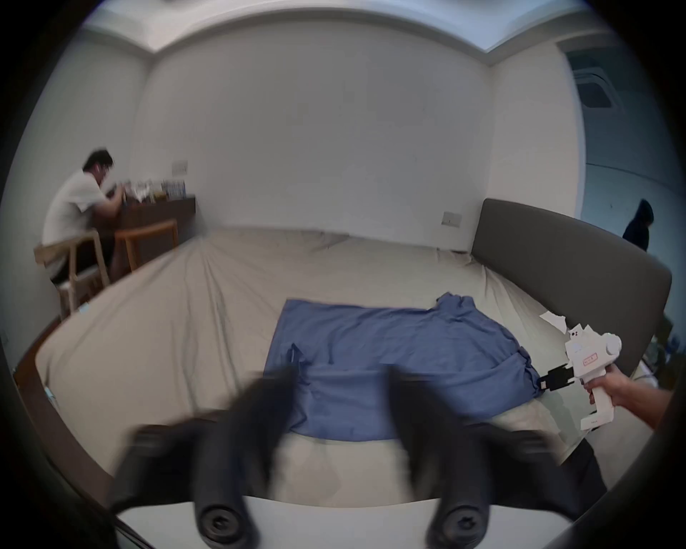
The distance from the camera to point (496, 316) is 0.620 meters.
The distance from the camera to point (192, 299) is 0.486 meters.
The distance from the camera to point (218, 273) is 0.657 meters.
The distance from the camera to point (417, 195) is 1.332 meters.
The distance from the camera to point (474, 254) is 1.419 meters.
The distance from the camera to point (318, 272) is 0.784 meters.
